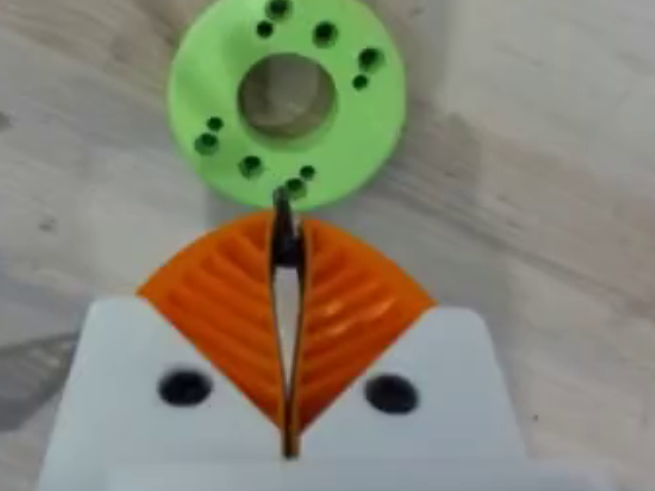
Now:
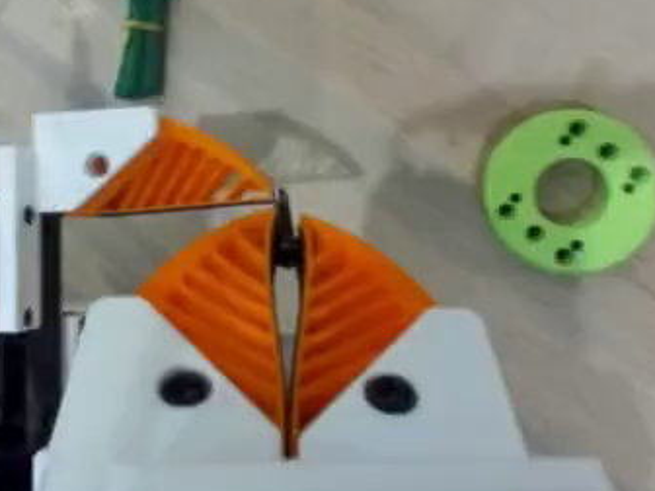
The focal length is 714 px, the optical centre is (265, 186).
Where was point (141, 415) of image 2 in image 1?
on the gripper
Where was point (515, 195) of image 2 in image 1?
[215, 120]
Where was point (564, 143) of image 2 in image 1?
[265, 32]
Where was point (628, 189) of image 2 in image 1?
[361, 84]
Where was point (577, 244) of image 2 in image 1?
[309, 171]
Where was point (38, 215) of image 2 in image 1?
out of view
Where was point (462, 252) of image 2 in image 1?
[172, 201]
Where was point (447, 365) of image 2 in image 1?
on the gripper
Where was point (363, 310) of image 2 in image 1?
on the gripper
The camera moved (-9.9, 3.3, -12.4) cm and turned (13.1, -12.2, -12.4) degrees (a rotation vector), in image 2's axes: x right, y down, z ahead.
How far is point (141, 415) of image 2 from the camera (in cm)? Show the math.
Same point in image 1: it moves with the camera, so can't triangulate
Depth ≈ 11.0 cm
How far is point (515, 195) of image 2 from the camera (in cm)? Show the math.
Same point in image 1: (215, 120)
Lens distortion: small
With the camera's turn undone = (215, 120) rotated by (-13.1, 12.2, 12.4) degrees = (365, 291)
Shift in x = 365 − 515 = -150 px
Pixels from centre = 365 − 265 = 100 px
Depth = (focal length × move right − pixels from centre × move ahead) ÷ shift = (714 × (-9.9) − 100 × (-12.4)) ÷ (-150) = (-7068.6 − (-1240)) ÷ (-150) = -5828.6 ÷ (-150) = 38.9 cm
